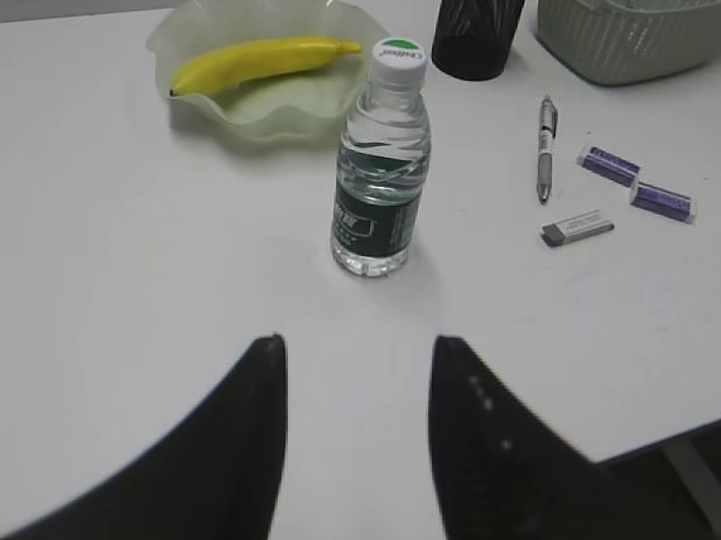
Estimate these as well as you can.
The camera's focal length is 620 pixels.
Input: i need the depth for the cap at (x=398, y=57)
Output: ~34cm
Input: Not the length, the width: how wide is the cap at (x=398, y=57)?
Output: ~3cm
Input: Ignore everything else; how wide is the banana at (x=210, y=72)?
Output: ~3cm
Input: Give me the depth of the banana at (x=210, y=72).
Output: ~52cm
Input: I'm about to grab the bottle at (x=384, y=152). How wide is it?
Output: ~6cm
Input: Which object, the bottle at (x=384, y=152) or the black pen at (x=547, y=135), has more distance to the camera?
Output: the black pen
